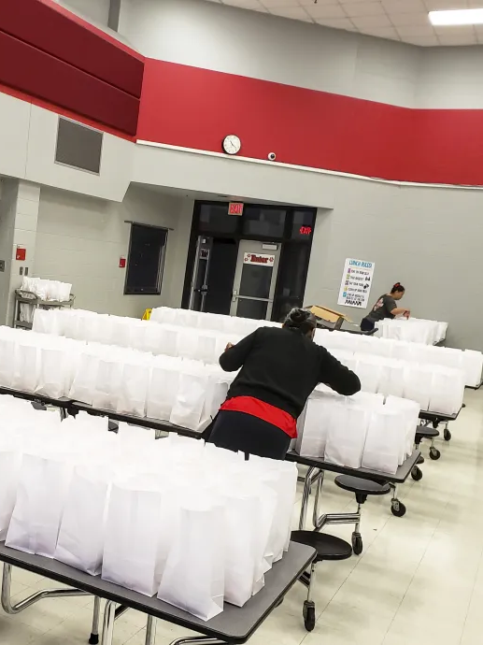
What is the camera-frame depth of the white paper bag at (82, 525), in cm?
186.3
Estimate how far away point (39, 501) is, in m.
1.94
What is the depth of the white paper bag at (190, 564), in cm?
171.5
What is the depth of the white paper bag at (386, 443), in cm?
323.6
